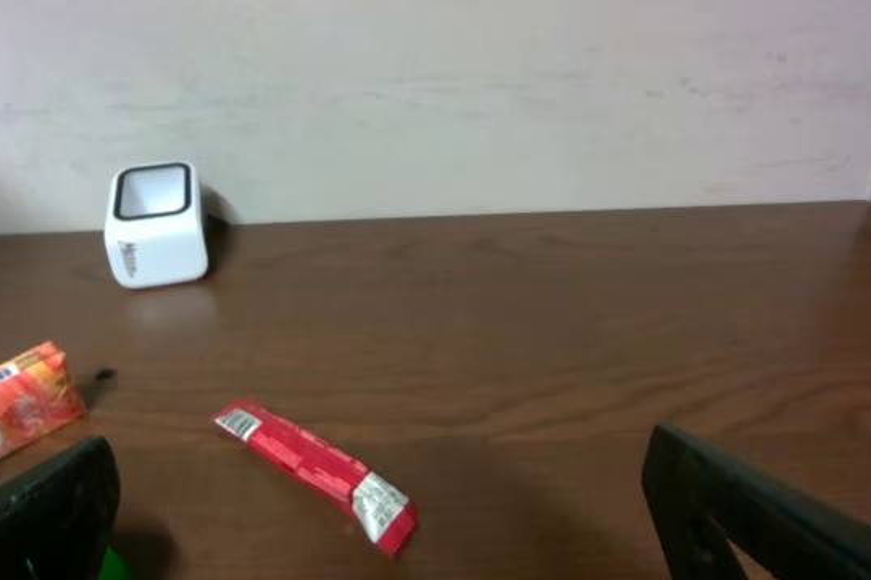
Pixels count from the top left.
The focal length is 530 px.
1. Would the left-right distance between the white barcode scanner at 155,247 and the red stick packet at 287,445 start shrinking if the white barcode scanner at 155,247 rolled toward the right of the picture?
yes
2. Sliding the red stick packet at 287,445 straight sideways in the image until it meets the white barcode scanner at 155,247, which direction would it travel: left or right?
left
